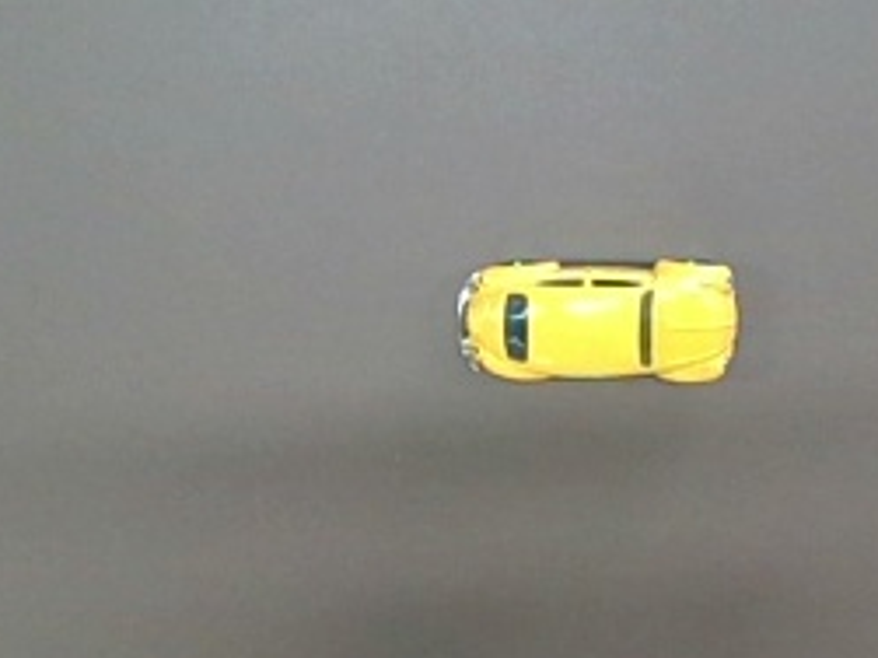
* **object width the car:** 4.3 cm.
* **the car actual length:** 11.0 cm.
